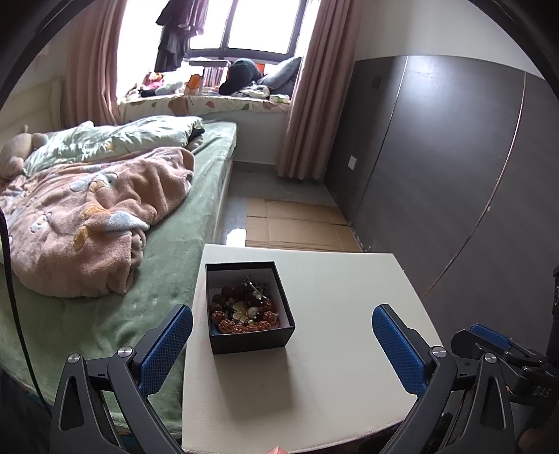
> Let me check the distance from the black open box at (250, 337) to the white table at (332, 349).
~5.1in
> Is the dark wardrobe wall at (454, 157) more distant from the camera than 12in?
Yes
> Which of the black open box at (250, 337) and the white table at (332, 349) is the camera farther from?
The white table
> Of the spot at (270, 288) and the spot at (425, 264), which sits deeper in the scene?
The spot at (425, 264)
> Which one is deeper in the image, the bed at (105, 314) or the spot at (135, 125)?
The spot at (135, 125)
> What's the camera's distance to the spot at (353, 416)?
~7.8in
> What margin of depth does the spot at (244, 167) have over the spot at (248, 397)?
~60.0in
